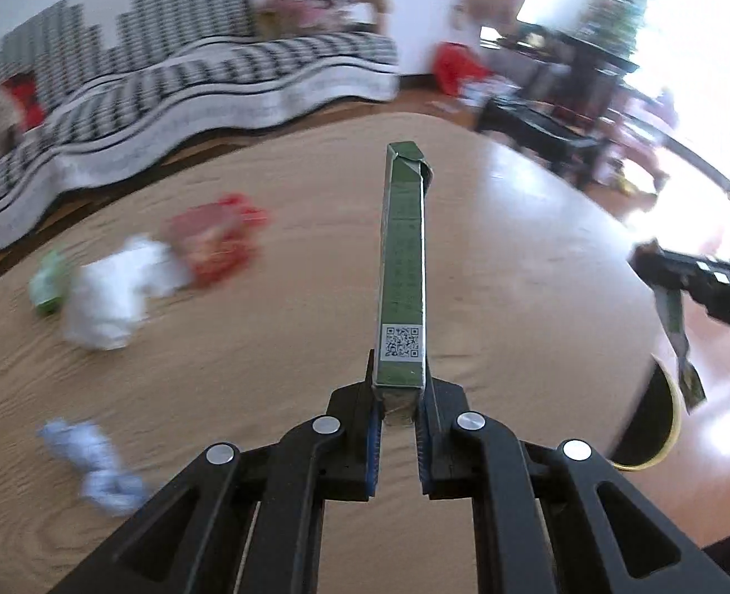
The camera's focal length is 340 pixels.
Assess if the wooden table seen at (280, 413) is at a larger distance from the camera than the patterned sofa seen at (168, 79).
No.
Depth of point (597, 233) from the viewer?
Close to 33.8 centimeters.
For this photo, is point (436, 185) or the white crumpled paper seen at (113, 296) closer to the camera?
The white crumpled paper seen at (113, 296), by the look of it.
